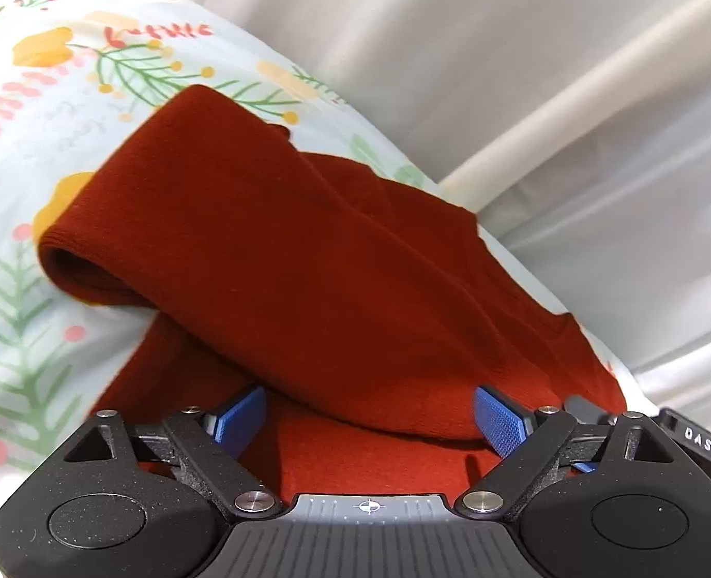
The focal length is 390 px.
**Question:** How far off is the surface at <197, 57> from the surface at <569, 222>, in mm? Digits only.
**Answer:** 430

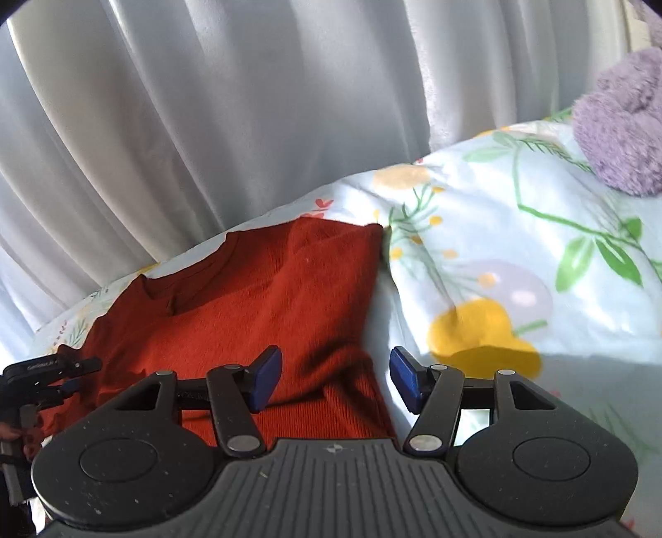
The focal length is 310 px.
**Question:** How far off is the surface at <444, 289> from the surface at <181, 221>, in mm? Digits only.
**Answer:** 433

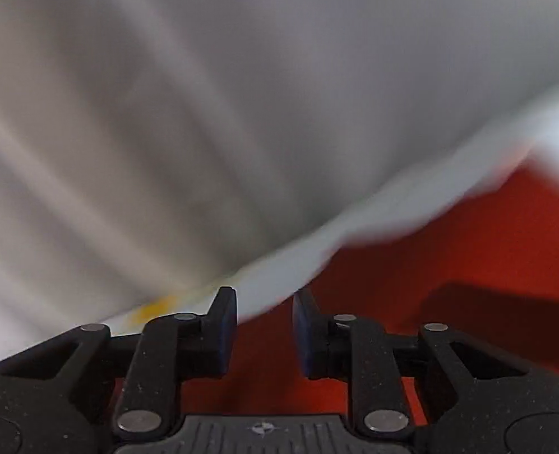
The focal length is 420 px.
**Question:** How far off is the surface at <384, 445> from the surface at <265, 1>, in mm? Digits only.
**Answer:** 261

